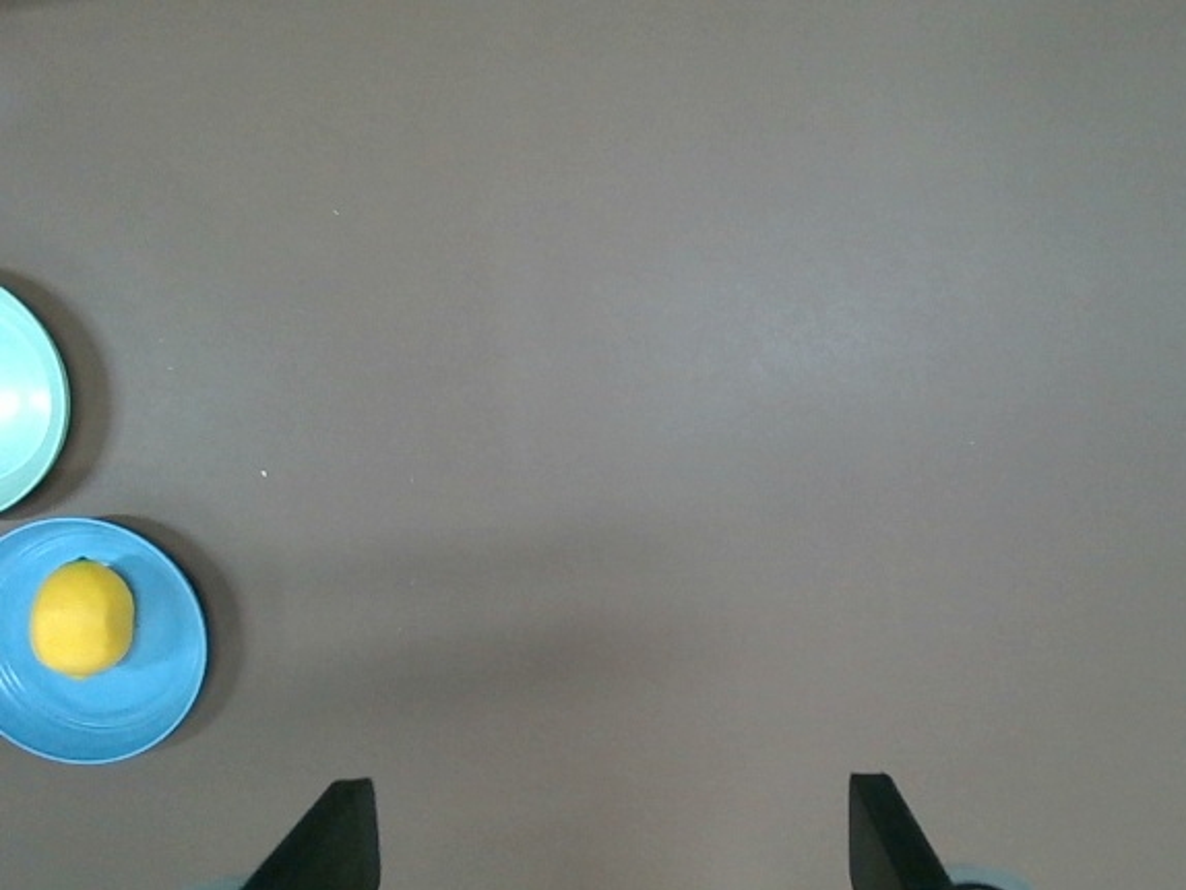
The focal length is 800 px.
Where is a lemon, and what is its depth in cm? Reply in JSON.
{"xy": [79, 630], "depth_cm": 58.1}
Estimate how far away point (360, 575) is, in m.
0.639
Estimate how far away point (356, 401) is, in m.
0.624
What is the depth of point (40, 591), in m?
0.587
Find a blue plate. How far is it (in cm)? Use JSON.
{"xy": [104, 717], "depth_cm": 64.4}
